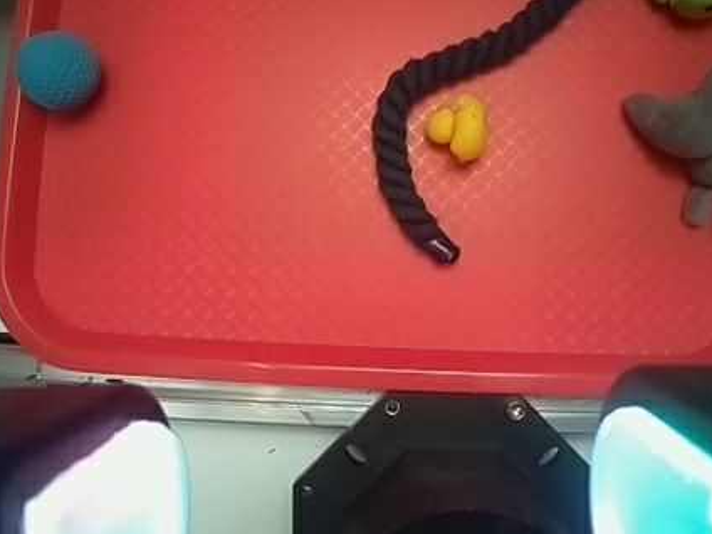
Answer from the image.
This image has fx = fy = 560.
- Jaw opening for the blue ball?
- 44 mm
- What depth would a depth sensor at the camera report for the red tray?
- 288 mm
